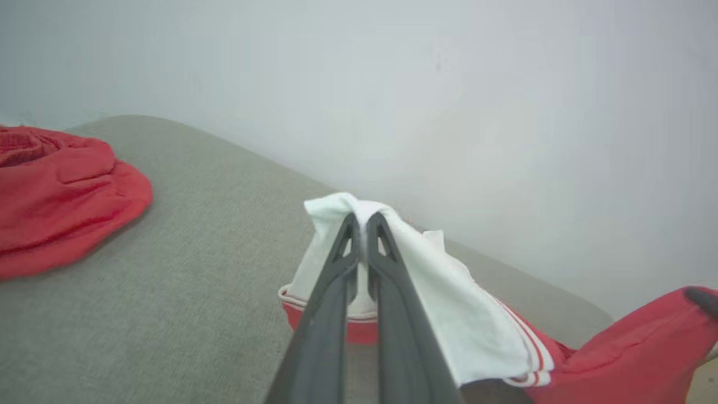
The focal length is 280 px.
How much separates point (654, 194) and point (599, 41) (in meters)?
0.385

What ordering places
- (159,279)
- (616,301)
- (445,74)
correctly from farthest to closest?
(616,301) → (445,74) → (159,279)

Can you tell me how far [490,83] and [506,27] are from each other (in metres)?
0.089

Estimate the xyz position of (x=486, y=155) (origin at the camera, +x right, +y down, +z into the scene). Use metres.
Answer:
(0.266, -0.125, 0.567)

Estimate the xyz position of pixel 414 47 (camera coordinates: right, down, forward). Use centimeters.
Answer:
(9.7, -29.6, 47.5)

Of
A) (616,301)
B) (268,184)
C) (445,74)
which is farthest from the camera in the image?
(616,301)

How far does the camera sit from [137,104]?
0.560 metres

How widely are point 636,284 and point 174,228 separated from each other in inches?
42.11

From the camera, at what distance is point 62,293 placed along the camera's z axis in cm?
18.4

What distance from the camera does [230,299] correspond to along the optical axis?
0.765ft

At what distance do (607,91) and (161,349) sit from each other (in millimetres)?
751

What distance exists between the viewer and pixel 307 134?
57.0cm

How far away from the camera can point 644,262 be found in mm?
674

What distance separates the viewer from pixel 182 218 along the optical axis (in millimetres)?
278

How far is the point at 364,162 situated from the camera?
0.594m

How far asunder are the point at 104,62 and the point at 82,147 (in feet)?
1.355

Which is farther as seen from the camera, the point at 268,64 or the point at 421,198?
the point at 421,198

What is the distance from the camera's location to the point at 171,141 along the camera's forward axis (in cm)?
38.5

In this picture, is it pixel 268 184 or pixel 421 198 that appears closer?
pixel 268 184

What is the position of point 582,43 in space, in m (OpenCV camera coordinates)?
(0.390, -0.299, 0.449)

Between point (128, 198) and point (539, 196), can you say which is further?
point (539, 196)

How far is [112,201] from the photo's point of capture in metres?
0.230

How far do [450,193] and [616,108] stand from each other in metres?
0.350
